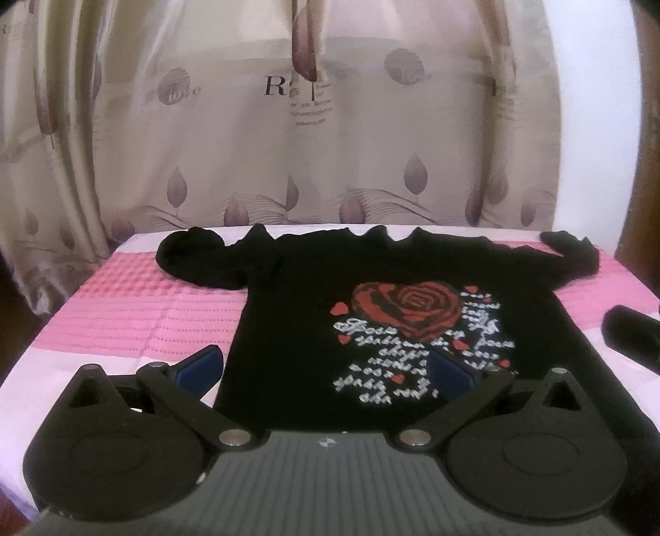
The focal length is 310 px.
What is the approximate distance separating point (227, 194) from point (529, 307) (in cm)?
59.2

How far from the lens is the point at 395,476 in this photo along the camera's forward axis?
48mm

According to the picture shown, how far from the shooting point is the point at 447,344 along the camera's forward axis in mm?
324

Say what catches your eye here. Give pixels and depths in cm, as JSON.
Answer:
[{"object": "small black shirt", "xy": [297, 305], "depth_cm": 39.3}, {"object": "beige patterned curtain", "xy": [330, 124], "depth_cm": 53.3}]

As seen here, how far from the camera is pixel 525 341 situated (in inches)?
12.42

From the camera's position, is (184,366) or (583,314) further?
(583,314)

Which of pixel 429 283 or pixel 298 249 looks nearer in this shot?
pixel 429 283

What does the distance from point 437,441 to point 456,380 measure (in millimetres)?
54

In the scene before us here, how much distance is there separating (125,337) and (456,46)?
763 mm

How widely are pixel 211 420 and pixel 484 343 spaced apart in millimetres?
334

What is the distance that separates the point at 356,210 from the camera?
632 millimetres

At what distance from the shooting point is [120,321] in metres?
0.365

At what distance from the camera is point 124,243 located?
1.931 ft

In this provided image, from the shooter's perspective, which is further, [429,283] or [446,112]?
[446,112]

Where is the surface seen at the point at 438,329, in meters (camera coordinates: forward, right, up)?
(0.348, 0.131, -0.061)

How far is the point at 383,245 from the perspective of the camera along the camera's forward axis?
512mm

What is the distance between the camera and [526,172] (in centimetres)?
57.2

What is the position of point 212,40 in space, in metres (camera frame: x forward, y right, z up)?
(0.426, -0.223, 0.456)
